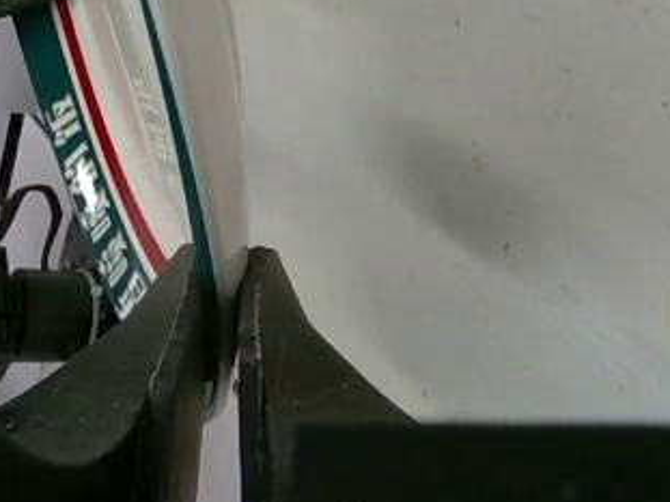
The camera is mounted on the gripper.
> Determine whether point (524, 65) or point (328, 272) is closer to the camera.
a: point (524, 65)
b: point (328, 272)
a
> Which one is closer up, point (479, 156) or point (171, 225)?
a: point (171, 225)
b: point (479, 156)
a
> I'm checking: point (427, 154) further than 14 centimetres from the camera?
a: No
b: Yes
b
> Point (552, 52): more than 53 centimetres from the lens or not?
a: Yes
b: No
b
